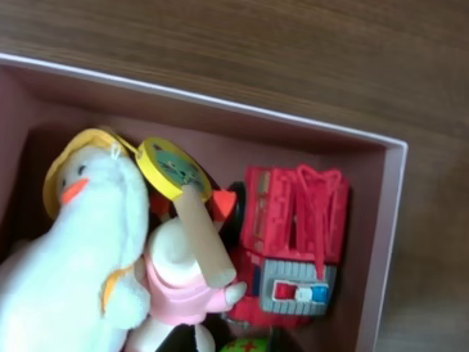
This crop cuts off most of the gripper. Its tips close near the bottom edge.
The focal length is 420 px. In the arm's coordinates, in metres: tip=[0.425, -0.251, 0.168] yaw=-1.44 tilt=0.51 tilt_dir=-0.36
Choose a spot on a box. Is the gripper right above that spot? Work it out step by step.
Box: at (0, 201)
Spot straight below the gripper: (172, 262)
Offset right in the picture: about -0.083 m
Offset up in the picture: about 0.029 m
Picture right, in the arm's axes = (cos(yaw), sin(yaw)) = (cos(-1.44), sin(-1.44)) = (0.130, -0.991)
Picture up, in the arm's axes = (-sin(yaw), cos(yaw)) = (0.991, 0.130)
Move = offset right * picture right + offset up * picture up = -0.083 * (0.130, -0.991) + 0.029 * (0.991, 0.130) = (0.018, 0.086) m
Target = tip + move = (0.425, -0.251) + (0.018, 0.086) = (0.443, -0.165) m
Length of the move = sqrt(0.018^2 + 0.086^2) = 0.088 m
Lined up (within 0.02 m)? 0.088 >= 0.02, so no
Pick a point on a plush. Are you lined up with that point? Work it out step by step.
Plush: at (63, 299)
Spot straight below the gripper: (172, 262)
Offset right in the picture: about -0.049 m
Offset up in the picture: about -0.016 m
Picture right, in the arm's axes = (cos(yaw), sin(yaw)) = (cos(-1.44), sin(-1.44)) = (0.130, -0.991)
Picture up, in the arm's axes = (-sin(yaw), cos(yaw)) = (0.991, 0.130)
Move = offset right * picture right + offset up * picture up = -0.049 * (0.130, -0.991) + (-0.016) * (0.991, 0.130) = (-0.022, 0.046) m
Target = tip + move = (0.425, -0.251) + (-0.022, 0.046) = (0.403, -0.205) m
Length of the move = sqrt((-0.022)^2 + 0.046^2) = 0.051 m
Lined up (within 0.02 m)? 0.051 >= 0.02, so no
